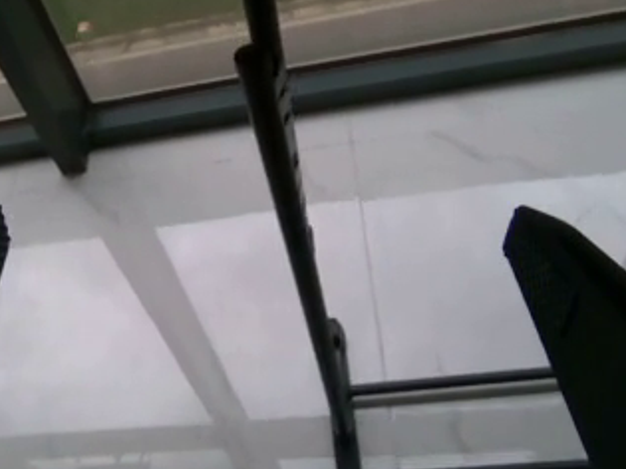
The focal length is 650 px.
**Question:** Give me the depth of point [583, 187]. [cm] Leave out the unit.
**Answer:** 128.9

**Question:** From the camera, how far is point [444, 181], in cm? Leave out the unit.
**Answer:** 132.5

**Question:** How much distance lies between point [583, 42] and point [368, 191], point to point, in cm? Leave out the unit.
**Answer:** 54.4

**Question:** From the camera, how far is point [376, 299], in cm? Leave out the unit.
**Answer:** 118.7

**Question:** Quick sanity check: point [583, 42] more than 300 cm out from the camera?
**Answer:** no

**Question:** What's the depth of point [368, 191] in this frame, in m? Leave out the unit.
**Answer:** 1.329

